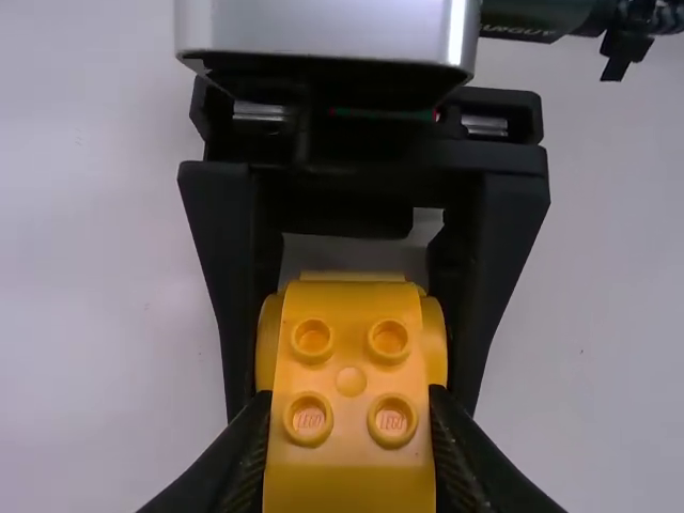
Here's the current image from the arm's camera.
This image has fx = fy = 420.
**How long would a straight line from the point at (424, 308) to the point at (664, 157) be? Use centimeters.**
19.0 centimeters or so.

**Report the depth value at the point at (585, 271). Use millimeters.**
173 millimeters or so.

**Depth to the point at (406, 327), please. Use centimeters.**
That's 9.3 centimeters.

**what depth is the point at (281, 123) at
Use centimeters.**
About 10.9 centimeters.

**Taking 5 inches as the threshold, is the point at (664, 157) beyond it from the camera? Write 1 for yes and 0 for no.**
1

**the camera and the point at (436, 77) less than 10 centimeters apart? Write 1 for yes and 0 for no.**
1

